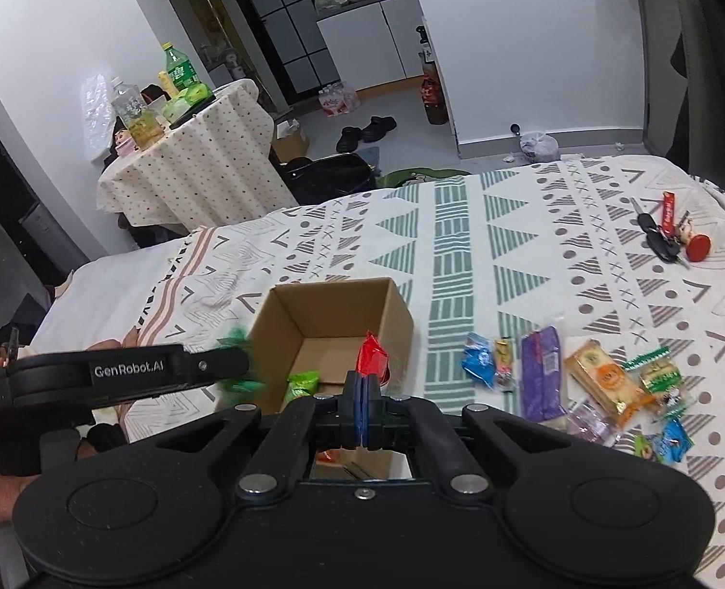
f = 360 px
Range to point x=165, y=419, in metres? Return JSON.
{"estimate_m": 0.476}
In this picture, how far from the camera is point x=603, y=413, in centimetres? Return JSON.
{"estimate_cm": 27.1}
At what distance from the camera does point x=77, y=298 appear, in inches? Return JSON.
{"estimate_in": 37.9}
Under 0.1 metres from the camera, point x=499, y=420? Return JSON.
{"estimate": true}
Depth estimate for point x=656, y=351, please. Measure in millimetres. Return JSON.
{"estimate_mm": 290}
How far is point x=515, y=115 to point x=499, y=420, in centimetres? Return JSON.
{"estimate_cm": 163.3}
